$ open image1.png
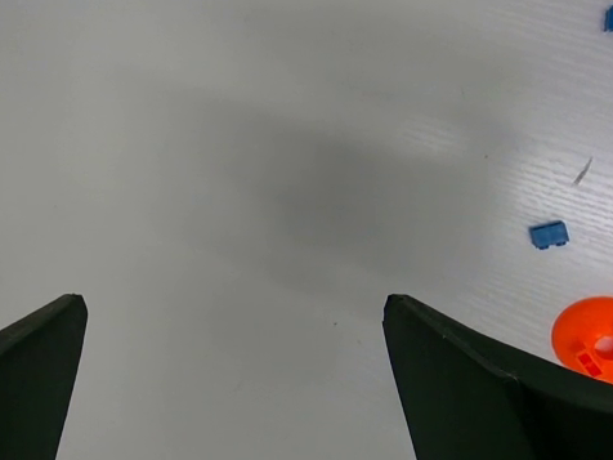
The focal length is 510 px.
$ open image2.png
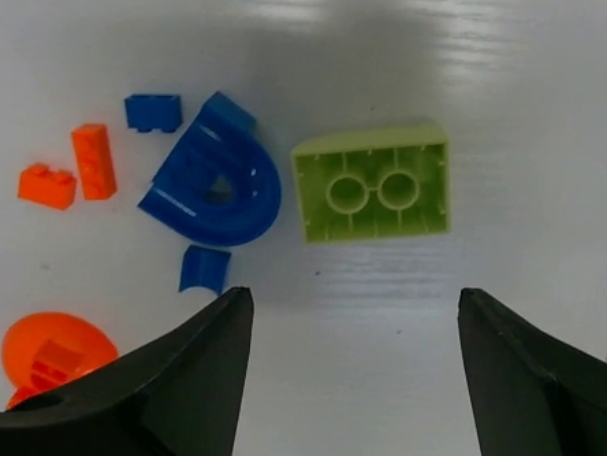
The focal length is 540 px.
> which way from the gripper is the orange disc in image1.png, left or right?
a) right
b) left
a)
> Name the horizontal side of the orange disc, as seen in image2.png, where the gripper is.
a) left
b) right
b)
